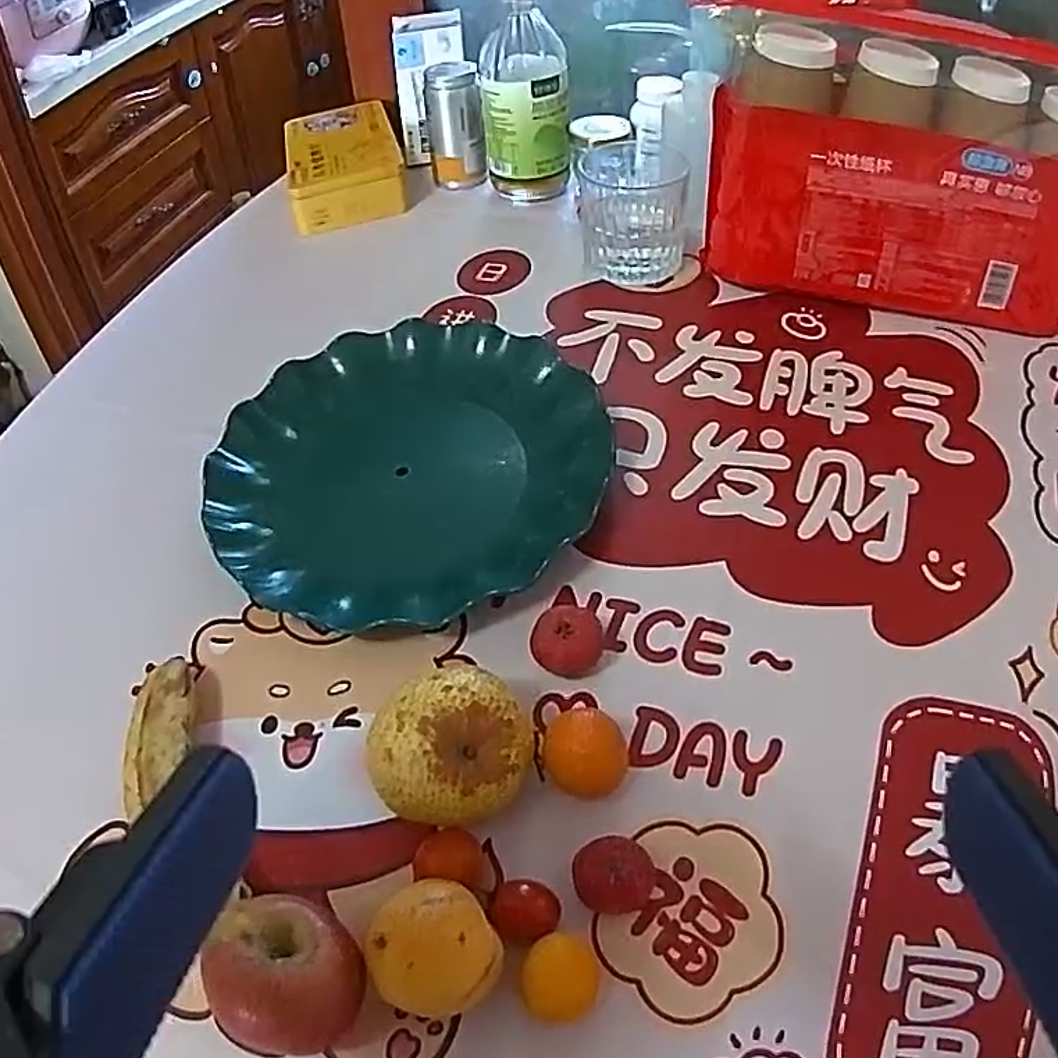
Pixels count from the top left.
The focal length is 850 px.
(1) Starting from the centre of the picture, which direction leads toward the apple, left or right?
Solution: Left
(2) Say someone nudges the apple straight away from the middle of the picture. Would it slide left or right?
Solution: Left
